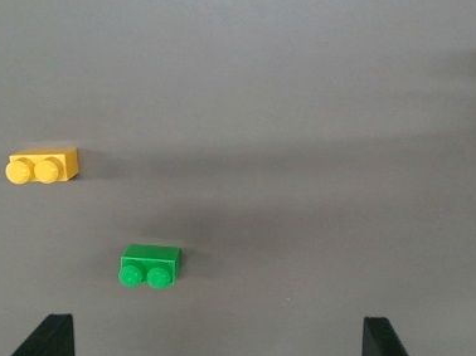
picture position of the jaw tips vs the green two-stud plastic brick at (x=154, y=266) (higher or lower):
lower
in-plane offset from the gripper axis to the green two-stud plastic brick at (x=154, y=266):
left by 10.3 cm / down by 11.4 cm
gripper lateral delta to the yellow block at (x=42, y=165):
left by 21.8 cm
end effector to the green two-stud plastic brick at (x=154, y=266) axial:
38.7 cm
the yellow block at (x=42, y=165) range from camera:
52.7 cm
